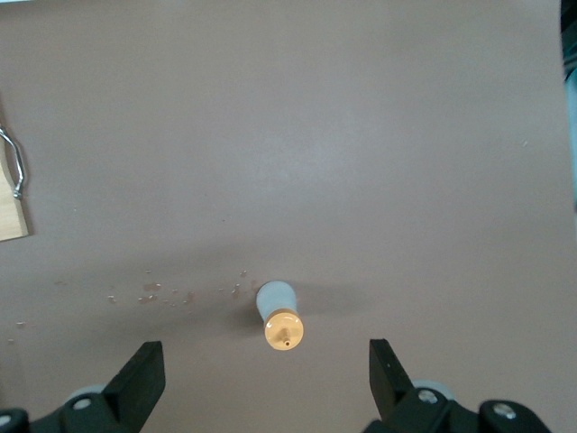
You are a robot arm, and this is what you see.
**Question:** I want to know how far the point at (153, 325) is from the camera.
**Answer:** It's 24.0in away.

**Question:** I want to know how far the point at (354, 133) is from the camera.
**Answer:** It's 24.9in away.

**Question:** I want to know how far the point at (169, 231) is from the camera.
**Answer:** It's 23.8in away.

**Question:** I want to know how far the point at (347, 293) is from the camera.
**Answer:** It's 25.5in away.

**Question:** I want to know how far the point at (513, 179) is from the camera.
**Answer:** It's 26.5in away.

**Question:** I want to know how far the point at (514, 222) is from the camera.
**Answer:** It's 26.7in away.

